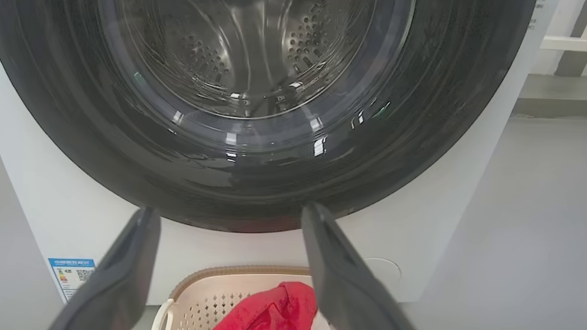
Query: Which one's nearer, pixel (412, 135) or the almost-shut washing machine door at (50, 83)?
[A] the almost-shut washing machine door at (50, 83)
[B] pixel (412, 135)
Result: A
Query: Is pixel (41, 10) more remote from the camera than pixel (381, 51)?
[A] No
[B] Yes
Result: A
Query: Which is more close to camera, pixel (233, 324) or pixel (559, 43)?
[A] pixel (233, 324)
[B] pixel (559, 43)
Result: A
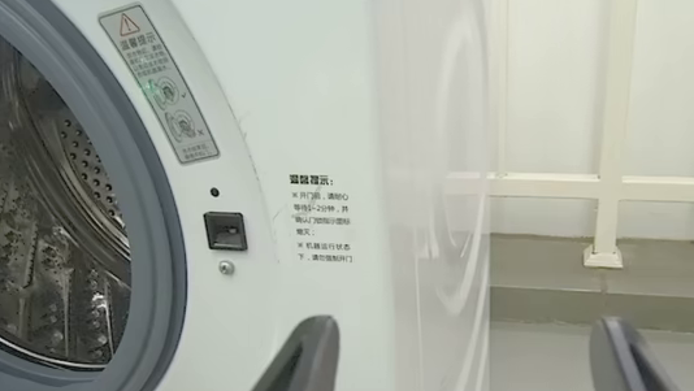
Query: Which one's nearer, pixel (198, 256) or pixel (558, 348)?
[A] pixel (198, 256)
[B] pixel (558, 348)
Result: A
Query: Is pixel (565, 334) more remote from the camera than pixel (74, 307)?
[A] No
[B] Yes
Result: B
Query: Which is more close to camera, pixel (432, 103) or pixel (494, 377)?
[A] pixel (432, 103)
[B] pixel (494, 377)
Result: A
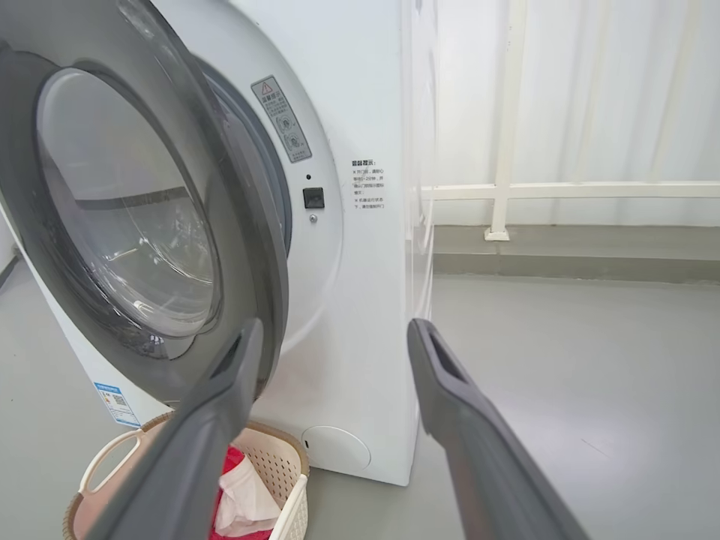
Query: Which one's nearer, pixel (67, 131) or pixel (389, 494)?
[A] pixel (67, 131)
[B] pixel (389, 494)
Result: A
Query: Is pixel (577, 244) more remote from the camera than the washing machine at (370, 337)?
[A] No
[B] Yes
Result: B
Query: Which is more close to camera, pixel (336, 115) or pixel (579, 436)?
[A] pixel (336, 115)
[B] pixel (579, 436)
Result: A
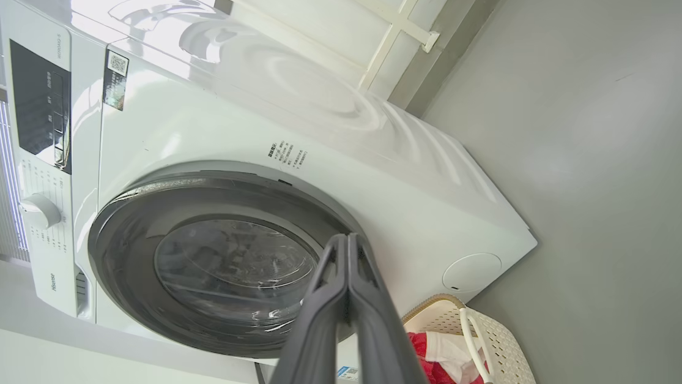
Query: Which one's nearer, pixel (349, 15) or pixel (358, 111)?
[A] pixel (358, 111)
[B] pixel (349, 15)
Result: A
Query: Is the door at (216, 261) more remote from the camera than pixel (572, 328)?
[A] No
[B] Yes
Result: B
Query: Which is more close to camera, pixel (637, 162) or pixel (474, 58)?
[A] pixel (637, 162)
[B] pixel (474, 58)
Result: A
